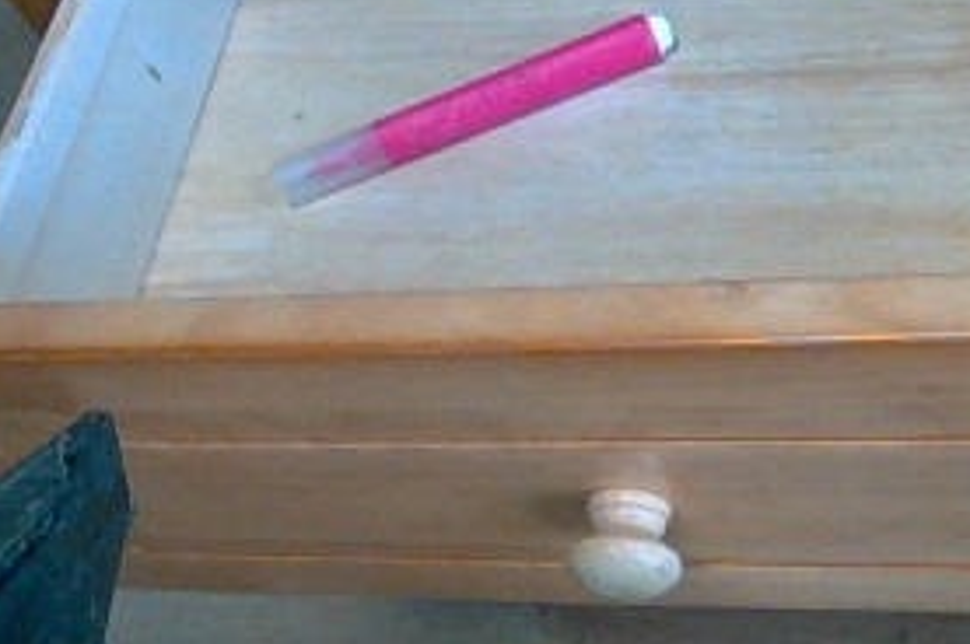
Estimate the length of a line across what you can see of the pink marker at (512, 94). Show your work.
True size: about 13.2 cm
Edge pixels: (282, 189), (671, 30)
Size in the image = sqrt((671 - 282)^2 + (189 - 30)^2) = 420 px
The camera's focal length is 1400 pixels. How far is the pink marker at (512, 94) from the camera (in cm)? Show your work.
Depth = focal length * true size / size in the image = 1400 * 13.2 / 420 = 44.0 cm
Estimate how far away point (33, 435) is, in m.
0.321
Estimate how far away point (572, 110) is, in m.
0.437
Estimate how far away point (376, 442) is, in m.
0.303
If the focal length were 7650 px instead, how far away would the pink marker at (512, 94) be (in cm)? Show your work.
Depth = focal length * true size / size in the image = 7650 * 13.2 / 420 = 240.4 cm
